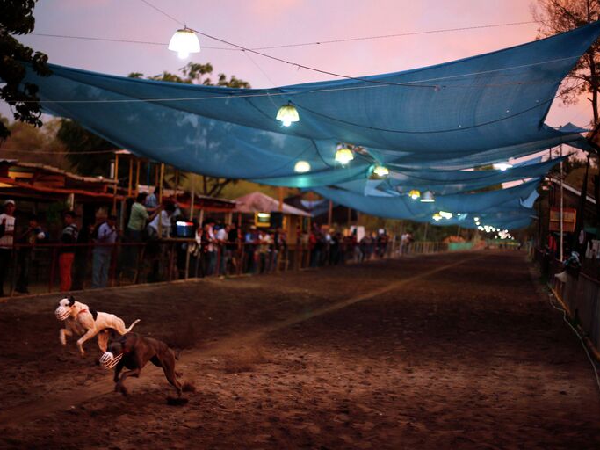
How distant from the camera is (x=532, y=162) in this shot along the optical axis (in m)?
23.2

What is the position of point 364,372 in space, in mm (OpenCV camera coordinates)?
(720, 1652, 7763)

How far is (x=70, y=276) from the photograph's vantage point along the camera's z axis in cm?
1405

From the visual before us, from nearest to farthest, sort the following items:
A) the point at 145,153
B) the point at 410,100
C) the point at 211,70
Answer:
the point at 410,100 < the point at 145,153 < the point at 211,70

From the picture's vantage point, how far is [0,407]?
18.3ft

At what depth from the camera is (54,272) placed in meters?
13.6

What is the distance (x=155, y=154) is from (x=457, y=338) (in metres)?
8.74

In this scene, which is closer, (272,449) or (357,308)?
(272,449)

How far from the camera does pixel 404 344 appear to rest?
10.00 meters

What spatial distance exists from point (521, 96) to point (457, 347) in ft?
13.3

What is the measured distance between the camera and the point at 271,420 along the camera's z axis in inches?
219

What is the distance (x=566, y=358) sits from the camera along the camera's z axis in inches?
364

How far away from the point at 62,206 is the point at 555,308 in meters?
12.8

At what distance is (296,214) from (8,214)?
22247 millimetres

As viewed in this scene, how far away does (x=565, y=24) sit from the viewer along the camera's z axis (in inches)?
762

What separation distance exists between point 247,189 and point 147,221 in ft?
122

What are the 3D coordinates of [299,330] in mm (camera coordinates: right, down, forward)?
(-14, 1652, 10797)

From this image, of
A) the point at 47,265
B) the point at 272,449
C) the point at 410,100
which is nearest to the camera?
the point at 272,449

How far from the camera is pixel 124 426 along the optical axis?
5149 millimetres

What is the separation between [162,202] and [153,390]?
1186 centimetres

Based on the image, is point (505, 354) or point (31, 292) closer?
point (505, 354)

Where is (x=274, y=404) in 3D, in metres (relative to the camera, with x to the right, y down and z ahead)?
(-0.22, 1.58, 6.09)

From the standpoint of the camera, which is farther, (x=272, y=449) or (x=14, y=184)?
(x=14, y=184)
